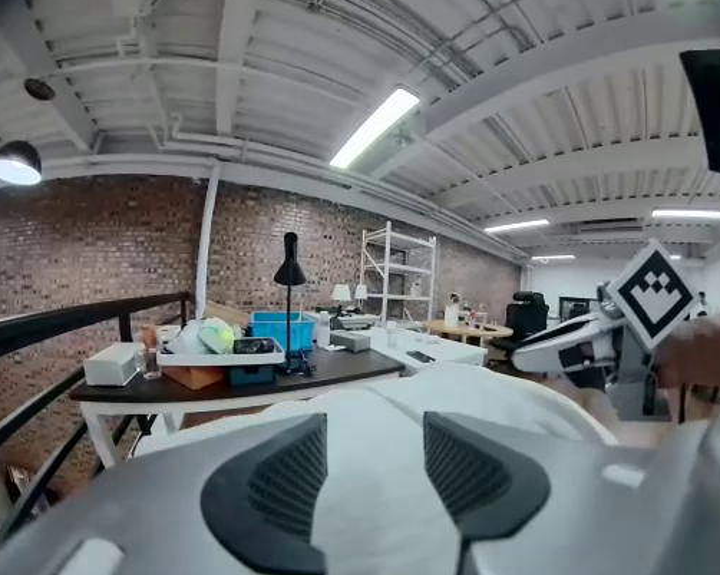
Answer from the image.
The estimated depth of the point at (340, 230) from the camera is 3.2 metres.
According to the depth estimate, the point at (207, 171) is 2.2 metres from the camera.
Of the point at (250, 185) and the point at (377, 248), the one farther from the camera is the point at (377, 248).
